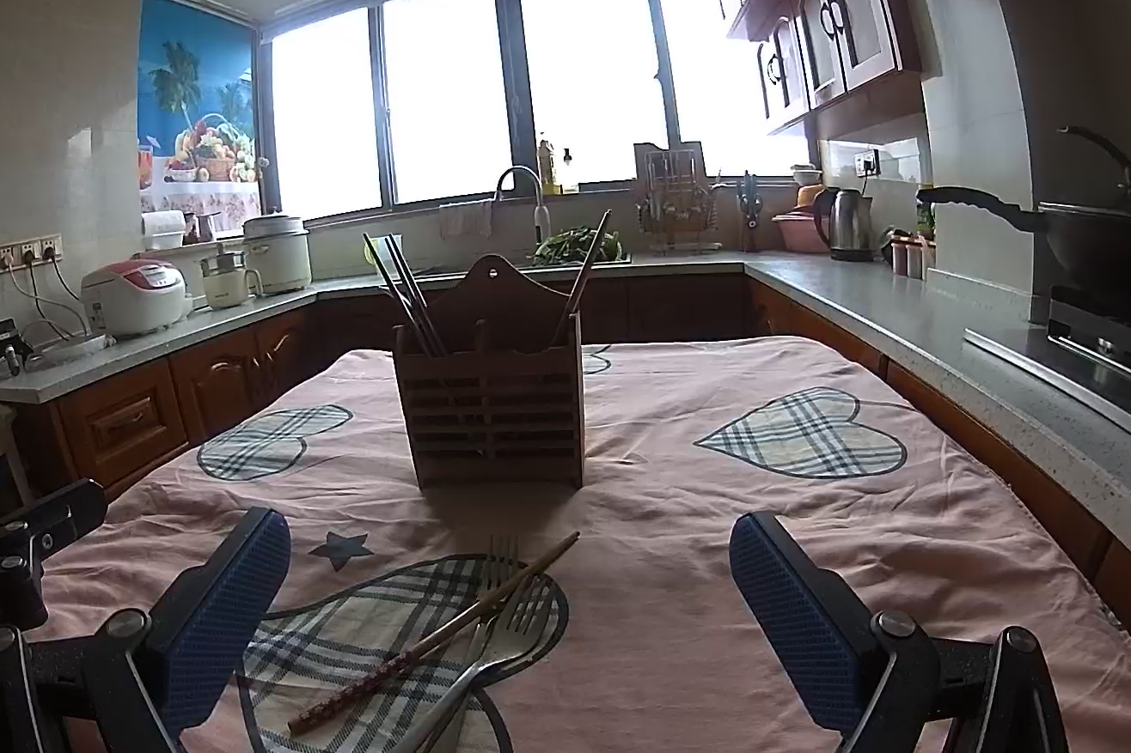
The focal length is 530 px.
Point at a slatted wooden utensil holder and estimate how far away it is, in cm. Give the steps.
Pixel: (497, 410)
Endpoints: (488, 256), (489, 481)
Apparent size = √((489 - 488)² + (481 - 256)²) = 225 px
Real size ≈ 19.3 cm
Distance = focal length · real size / apparent size = 530 · 19.3 / 225 = 45.5 cm
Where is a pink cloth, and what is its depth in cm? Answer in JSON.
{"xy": [664, 743], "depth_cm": 17.6}
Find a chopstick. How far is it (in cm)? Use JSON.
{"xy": [345, 697], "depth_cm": 21.3}
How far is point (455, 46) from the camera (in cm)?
219.6
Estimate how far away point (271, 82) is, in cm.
238.2
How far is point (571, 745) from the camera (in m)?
0.18
